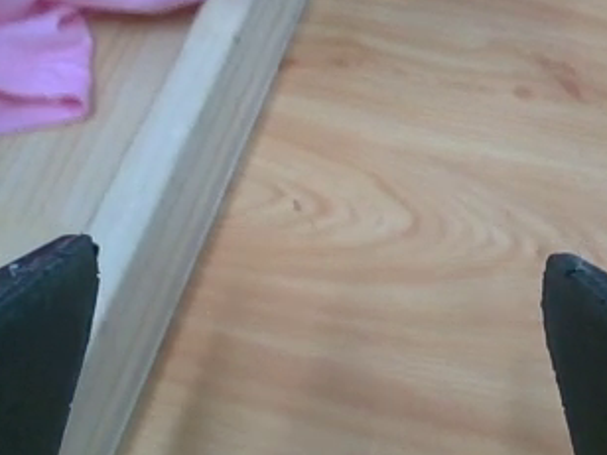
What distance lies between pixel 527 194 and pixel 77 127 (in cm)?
16.5

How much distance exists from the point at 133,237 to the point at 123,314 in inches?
0.79

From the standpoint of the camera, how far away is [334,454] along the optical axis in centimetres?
22.7

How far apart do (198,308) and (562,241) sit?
0.126 meters

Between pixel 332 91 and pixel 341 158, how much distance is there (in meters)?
0.033

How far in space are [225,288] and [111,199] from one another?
60mm

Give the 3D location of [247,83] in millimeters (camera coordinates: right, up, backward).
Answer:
(-19, 50, -266)

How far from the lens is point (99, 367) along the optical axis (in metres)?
0.197

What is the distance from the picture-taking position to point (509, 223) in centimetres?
27.0

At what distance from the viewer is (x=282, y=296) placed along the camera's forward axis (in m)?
0.254

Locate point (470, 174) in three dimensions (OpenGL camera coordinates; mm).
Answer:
(61, 20, -281)

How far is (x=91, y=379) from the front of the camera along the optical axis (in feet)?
0.635

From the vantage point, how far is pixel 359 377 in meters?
0.240

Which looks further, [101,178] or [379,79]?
[379,79]

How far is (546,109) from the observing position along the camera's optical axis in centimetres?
29.8

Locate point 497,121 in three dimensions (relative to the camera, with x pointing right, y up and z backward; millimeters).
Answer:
(75, 41, -295)

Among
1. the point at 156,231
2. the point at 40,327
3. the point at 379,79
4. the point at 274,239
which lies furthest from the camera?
the point at 379,79

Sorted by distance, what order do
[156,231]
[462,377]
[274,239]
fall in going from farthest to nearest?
[274,239]
[462,377]
[156,231]

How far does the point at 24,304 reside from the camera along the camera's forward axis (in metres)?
0.116

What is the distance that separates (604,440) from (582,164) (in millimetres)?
184

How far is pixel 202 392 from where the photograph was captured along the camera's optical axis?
23.7 cm

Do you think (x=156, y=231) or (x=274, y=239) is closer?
(x=156, y=231)
